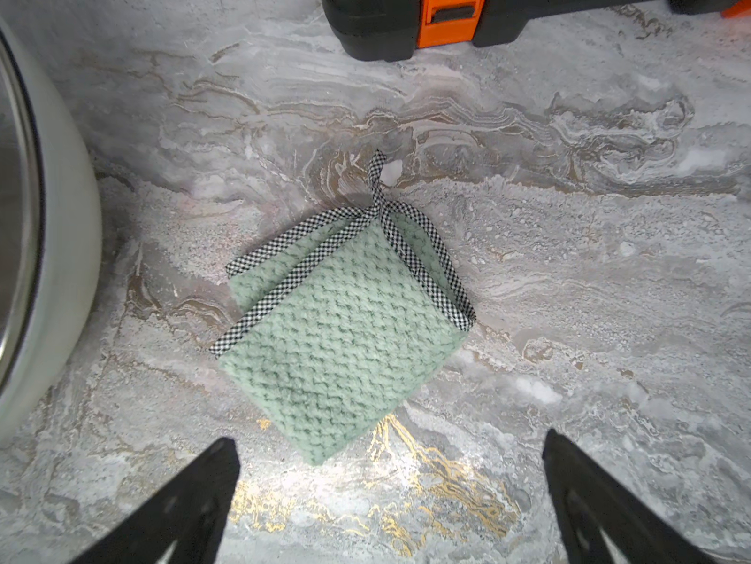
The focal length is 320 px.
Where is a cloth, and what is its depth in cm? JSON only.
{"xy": [341, 331], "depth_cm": 20.8}
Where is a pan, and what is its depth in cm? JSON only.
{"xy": [68, 220], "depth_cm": 16.4}
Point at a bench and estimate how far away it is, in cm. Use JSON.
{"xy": [592, 293], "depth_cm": 22.5}
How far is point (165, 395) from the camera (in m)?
0.218
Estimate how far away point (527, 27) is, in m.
0.234
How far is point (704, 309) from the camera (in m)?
0.225
